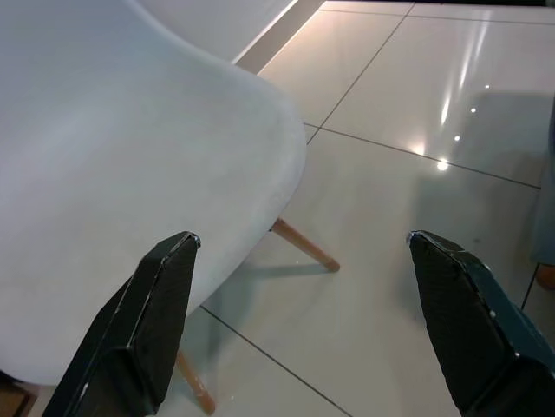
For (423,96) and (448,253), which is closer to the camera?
(448,253)

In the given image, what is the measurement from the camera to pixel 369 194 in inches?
33.34

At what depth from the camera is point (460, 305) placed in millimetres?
81

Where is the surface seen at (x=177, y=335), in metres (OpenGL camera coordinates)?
(-0.026, -0.032, -0.090)

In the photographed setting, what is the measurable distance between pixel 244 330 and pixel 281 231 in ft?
0.882

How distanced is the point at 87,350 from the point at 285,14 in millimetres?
1344

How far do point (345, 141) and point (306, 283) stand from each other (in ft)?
1.311

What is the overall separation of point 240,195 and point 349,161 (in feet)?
1.849

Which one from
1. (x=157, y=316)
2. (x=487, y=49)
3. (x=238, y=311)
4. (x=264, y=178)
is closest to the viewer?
(x=157, y=316)

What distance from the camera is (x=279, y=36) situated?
122.3 centimetres

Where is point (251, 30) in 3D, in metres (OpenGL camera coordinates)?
(-0.086, 0.569, -1.133)

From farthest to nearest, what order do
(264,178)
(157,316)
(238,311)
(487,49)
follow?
1. (487,49)
2. (238,311)
3. (264,178)
4. (157,316)

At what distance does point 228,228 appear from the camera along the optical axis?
38.5cm

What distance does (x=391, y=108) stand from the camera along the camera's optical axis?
3.177ft

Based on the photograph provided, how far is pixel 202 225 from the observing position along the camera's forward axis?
0.404 m

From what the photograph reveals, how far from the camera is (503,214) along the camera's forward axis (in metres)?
0.766

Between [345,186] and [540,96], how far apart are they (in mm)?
521

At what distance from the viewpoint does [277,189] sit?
0.384m

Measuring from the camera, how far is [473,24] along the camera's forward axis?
106.5 centimetres

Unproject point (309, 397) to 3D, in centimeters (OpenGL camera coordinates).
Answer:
(5.6, -34.8, -65.4)

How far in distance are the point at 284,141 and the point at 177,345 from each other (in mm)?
334

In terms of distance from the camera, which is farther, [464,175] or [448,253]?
[464,175]
